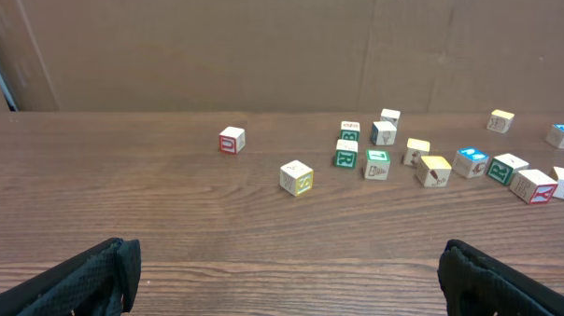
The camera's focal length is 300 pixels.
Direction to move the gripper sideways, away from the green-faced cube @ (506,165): left.
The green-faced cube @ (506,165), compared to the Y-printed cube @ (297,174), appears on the right side in the image.
